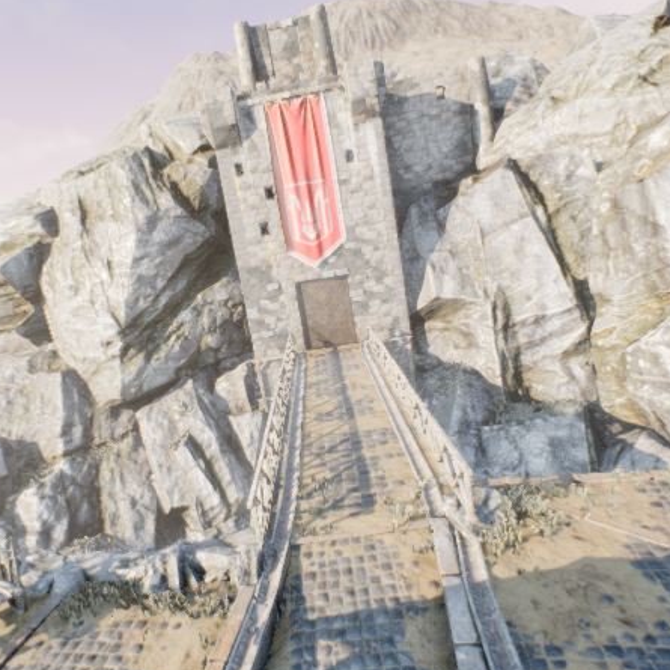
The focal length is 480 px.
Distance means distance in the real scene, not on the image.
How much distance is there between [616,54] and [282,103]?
17395mm

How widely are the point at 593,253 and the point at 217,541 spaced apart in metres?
22.6

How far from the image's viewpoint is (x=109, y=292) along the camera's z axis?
2641 cm

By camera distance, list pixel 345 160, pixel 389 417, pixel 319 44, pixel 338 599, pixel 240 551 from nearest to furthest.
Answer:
pixel 338 599
pixel 240 551
pixel 389 417
pixel 345 160
pixel 319 44

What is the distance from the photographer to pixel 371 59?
81.0 feet

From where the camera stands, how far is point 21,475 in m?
25.5

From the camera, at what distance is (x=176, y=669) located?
7.39m

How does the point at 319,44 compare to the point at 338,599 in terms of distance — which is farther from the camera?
the point at 319,44

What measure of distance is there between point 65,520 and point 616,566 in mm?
25193

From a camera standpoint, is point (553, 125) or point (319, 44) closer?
point (553, 125)

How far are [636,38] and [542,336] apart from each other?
16.5 metres

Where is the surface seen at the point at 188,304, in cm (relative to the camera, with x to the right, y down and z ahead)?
(-872, -179, 2771)

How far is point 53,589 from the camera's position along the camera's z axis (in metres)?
9.51

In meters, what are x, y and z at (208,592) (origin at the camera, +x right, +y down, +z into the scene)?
(-2.44, 4.88, 9.02)

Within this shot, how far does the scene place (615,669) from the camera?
22.2 ft

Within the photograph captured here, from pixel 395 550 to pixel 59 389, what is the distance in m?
25.2

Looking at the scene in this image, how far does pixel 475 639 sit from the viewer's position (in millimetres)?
7255

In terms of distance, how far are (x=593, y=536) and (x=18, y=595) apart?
34.4 feet

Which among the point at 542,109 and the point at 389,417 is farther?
the point at 542,109

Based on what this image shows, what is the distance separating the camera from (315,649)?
797 cm

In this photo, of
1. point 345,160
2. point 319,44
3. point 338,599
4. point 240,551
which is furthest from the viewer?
point 319,44

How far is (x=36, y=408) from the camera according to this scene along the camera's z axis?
27.4 metres

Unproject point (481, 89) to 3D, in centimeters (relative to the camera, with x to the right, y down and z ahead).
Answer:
(812, -1394, 2808)
